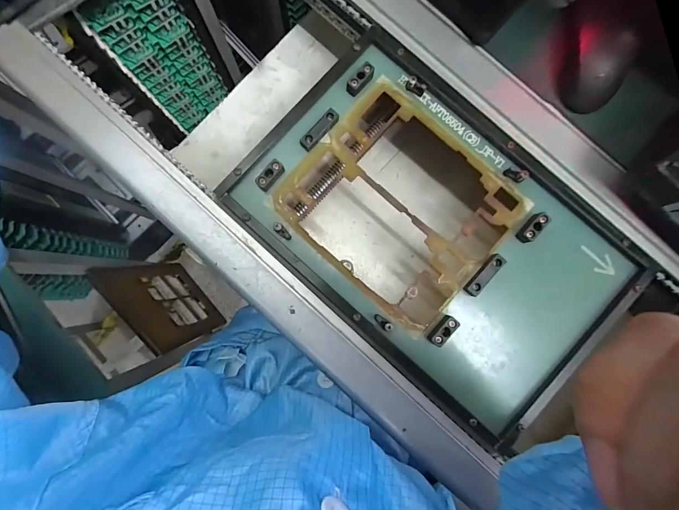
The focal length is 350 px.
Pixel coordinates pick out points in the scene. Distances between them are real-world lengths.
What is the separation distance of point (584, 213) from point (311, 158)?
0.910 feet

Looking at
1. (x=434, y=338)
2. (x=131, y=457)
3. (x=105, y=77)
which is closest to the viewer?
(x=131, y=457)

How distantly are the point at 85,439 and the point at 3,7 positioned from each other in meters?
0.47

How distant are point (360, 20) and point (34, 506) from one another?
0.45 meters

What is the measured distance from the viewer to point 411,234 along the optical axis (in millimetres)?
444

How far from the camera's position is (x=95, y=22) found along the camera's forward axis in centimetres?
46.0

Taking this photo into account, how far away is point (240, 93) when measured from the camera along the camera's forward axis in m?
0.47

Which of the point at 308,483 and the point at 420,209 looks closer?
the point at 308,483

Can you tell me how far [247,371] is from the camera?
15.13 inches

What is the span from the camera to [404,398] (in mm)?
320

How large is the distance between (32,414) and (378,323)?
0.25 m

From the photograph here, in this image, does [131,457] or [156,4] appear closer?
[131,457]

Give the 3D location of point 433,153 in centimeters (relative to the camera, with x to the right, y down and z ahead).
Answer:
(11.8, -12.8, 44.2)

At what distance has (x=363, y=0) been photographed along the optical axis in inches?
14.32

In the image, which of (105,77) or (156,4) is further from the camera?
(105,77)

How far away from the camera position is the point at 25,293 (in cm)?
47.5

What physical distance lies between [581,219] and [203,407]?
1.314ft

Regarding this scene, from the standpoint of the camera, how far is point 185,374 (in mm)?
285

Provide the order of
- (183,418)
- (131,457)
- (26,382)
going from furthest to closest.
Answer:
(26,382) → (183,418) → (131,457)

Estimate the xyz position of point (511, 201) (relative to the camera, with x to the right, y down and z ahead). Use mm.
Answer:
(173, -54, 353)

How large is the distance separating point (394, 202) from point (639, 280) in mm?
248

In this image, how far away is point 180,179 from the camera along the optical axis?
0.34 metres

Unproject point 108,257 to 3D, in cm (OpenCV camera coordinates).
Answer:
(-56.0, 0.6, 82.6)
